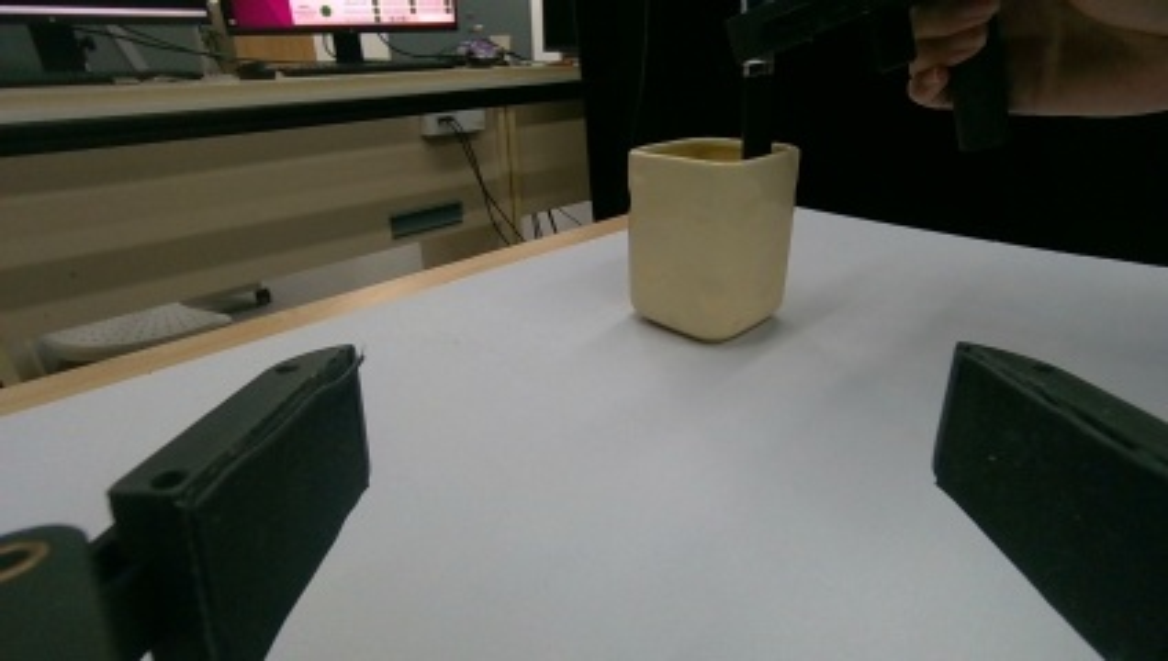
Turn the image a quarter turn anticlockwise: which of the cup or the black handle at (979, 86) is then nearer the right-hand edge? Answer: the cup
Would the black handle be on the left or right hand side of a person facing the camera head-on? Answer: left
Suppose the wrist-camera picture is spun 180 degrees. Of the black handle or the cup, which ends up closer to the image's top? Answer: the cup
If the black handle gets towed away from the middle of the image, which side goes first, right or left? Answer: right
